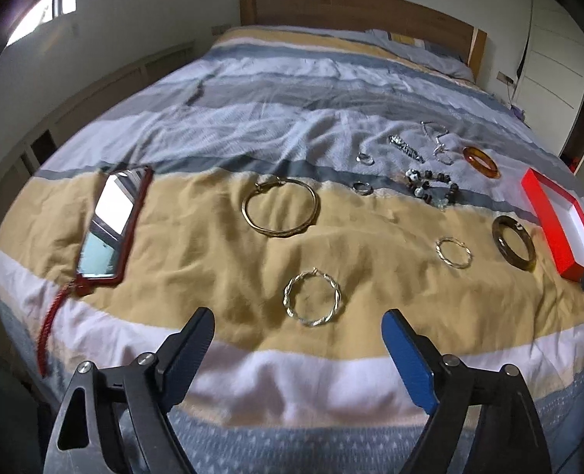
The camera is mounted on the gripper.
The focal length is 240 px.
- pixel column 465, row 98 depth value (cm): 62.8
- pixel column 334, row 419 depth value (cm): 11.4
- pixel column 323, row 123 depth value (cm): 31.9
- pixel column 222, row 196 depth value (cm): 22.4
- pixel column 323, row 95 depth value (cm): 41.2
